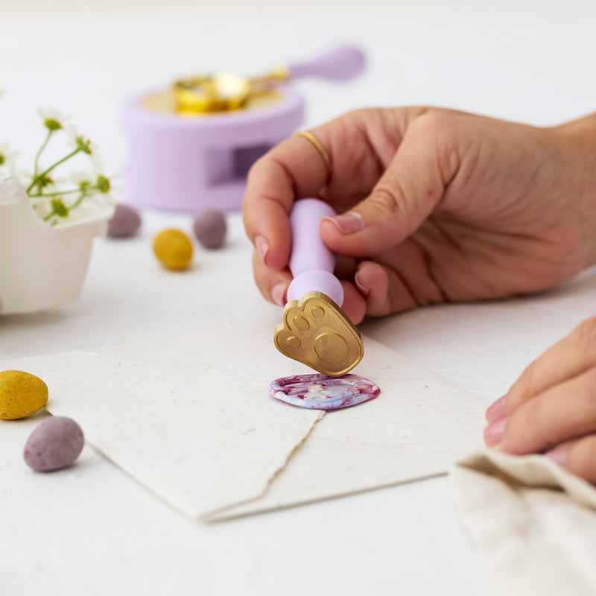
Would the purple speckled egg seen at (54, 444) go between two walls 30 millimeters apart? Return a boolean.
true
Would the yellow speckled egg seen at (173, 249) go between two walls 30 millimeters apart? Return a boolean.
true
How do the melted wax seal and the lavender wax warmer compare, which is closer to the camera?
The melted wax seal is in front.
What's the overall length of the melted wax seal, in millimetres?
33 millimeters, roughly.
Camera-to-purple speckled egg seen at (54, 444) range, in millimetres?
It's about 346 millimeters away.
